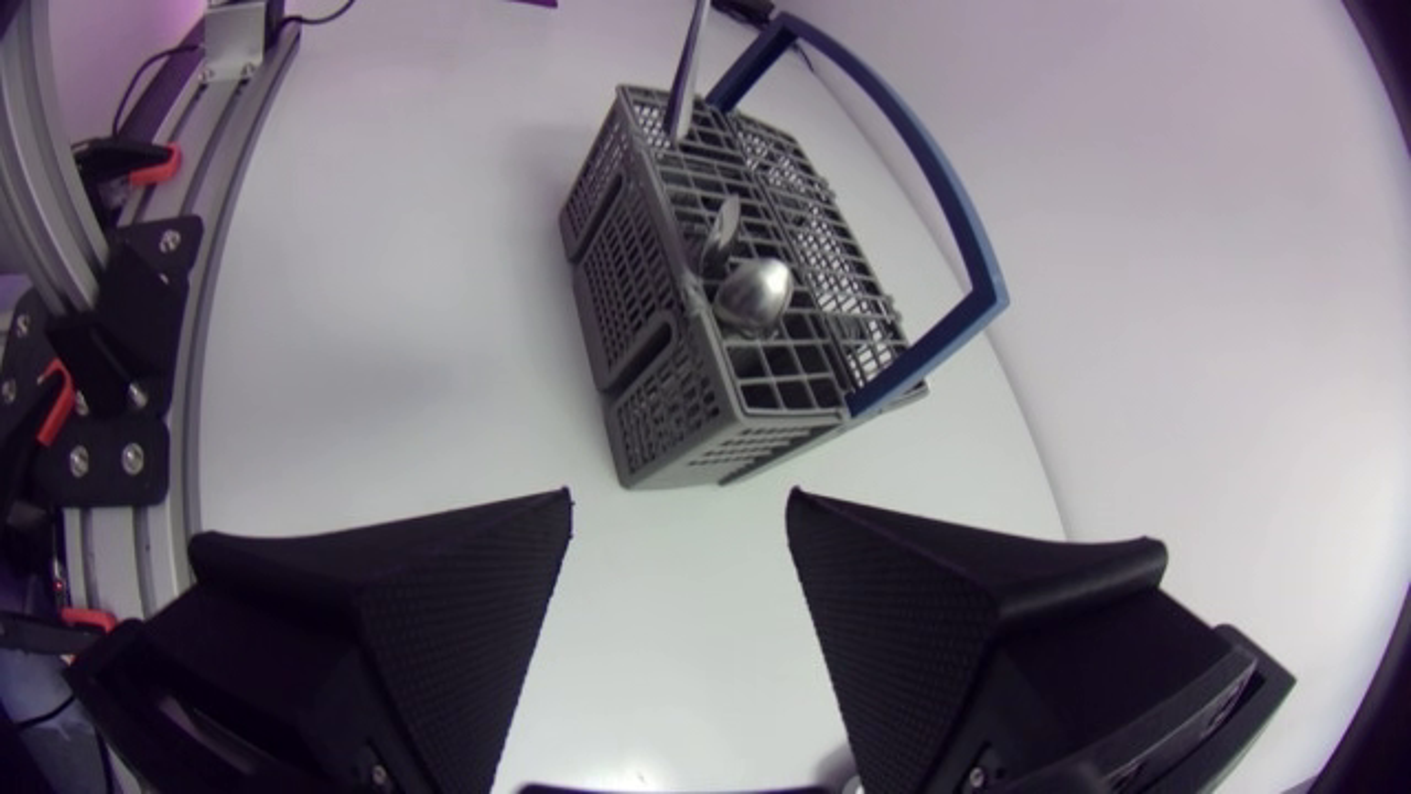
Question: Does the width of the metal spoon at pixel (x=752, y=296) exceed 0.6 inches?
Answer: yep

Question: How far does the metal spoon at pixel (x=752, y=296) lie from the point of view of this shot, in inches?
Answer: about 7.7 inches

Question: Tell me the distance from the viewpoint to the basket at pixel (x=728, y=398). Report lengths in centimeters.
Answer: about 18.9 centimeters

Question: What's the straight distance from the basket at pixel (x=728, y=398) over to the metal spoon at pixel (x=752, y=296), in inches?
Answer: about 1.6 inches

